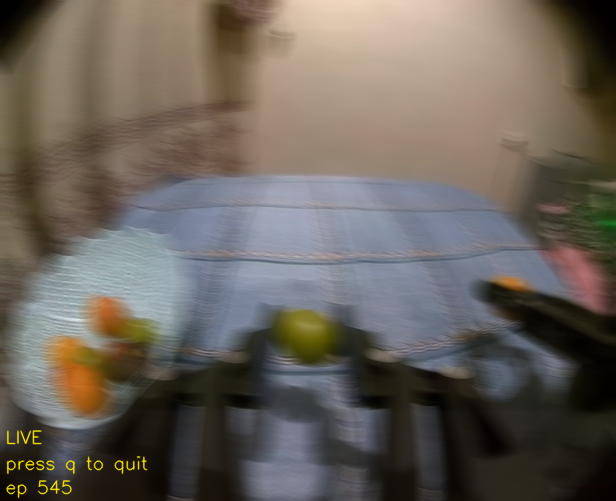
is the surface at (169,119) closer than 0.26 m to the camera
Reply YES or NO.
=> NO.
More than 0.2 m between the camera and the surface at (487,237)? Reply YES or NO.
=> YES.
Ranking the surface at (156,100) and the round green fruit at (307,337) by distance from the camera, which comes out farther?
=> surface at (156,100)
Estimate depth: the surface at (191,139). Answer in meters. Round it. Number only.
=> 0.58
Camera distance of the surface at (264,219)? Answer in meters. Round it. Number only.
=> 0.33
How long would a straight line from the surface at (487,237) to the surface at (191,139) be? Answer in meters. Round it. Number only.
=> 0.76
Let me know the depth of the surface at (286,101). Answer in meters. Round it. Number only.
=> 0.91
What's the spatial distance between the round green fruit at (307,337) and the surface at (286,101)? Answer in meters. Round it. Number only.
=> 1.10
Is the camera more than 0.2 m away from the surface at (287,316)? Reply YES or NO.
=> NO.
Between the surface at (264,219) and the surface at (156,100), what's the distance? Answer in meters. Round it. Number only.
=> 0.46
